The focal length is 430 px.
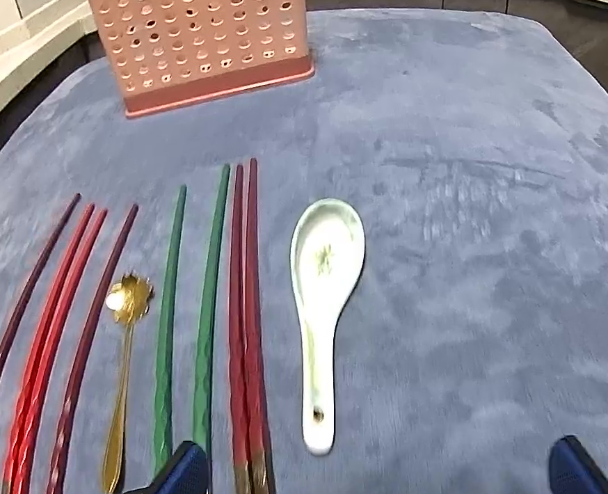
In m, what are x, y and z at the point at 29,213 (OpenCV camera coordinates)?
(-0.244, -0.041, 0.325)

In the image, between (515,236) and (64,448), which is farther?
(515,236)

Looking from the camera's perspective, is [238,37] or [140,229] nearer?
[140,229]

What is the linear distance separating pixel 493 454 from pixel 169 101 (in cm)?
38.5

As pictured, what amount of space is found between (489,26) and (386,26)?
0.426 ft

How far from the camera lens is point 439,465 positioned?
0.148 metres

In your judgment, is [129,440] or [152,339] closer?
[129,440]

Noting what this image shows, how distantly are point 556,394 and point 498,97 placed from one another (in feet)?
0.870

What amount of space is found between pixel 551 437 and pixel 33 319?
0.300m

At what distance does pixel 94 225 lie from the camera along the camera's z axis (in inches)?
11.14

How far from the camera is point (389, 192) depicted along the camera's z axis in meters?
0.257

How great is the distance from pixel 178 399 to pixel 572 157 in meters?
0.297

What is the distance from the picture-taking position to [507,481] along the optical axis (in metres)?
0.137

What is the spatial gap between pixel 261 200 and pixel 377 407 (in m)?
0.150

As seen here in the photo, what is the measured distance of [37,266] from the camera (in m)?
0.272

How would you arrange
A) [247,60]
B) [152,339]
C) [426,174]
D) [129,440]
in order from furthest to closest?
[247,60] → [426,174] → [152,339] → [129,440]

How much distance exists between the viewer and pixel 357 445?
160mm

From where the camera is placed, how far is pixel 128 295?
0.726 ft

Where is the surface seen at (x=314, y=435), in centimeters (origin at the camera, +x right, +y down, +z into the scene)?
(0.3, 7.4, 16.0)

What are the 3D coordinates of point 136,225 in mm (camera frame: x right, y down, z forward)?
(-113, -18, 277)

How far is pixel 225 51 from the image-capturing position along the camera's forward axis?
1.155 feet

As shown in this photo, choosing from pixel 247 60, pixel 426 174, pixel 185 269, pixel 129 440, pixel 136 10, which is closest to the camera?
pixel 129 440

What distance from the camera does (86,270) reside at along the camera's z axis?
0.851ft
